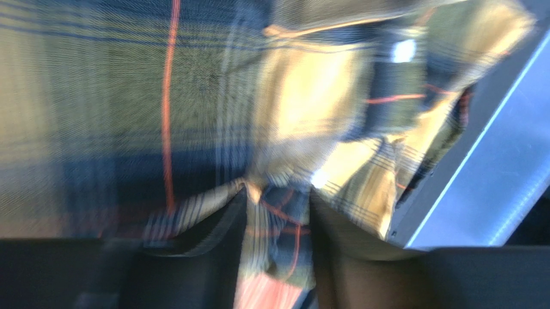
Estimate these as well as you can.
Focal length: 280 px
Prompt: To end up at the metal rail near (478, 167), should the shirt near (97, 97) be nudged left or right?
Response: right

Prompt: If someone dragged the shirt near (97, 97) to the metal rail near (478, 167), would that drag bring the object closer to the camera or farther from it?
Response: farther

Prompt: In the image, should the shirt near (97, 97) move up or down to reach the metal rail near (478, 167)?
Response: down

